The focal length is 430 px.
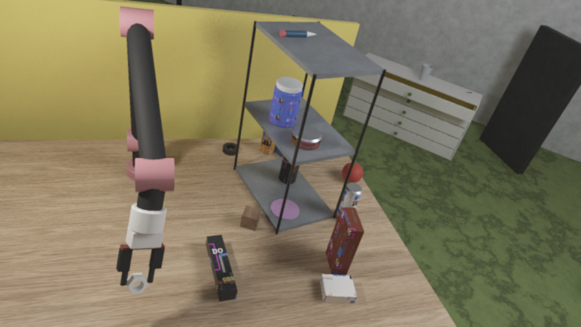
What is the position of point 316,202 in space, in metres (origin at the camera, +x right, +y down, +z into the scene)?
(0.085, 0.130, 1.414)

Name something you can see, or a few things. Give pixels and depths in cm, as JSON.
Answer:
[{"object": "box", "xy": [337, 289], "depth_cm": 112.9}, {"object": "can", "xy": [308, 137], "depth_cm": 117.5}, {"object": "block", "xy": [250, 218], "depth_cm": 125.1}, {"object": "marker", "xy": [296, 34], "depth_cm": 113.5}]

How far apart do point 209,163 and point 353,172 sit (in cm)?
50.4

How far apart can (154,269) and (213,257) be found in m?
0.206

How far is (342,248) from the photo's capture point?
3.709ft

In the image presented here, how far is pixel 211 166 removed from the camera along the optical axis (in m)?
1.483

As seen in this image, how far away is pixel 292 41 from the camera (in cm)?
112.1

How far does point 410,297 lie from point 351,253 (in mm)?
222

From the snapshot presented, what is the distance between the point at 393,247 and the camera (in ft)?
4.376

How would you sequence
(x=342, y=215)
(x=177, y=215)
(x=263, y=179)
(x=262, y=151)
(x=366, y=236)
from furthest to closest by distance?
(x=262, y=151), (x=263, y=179), (x=366, y=236), (x=177, y=215), (x=342, y=215)

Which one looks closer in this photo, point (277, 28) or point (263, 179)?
point (277, 28)

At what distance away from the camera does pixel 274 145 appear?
1.593 m

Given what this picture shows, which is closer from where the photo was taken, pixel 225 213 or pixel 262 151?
pixel 225 213

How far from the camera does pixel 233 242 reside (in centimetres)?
122.7

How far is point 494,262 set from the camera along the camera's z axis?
2348 mm

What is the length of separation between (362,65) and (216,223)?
61.4 cm

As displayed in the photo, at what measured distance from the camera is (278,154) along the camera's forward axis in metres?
1.608

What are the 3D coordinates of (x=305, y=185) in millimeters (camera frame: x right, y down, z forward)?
(50, 77, 1473)
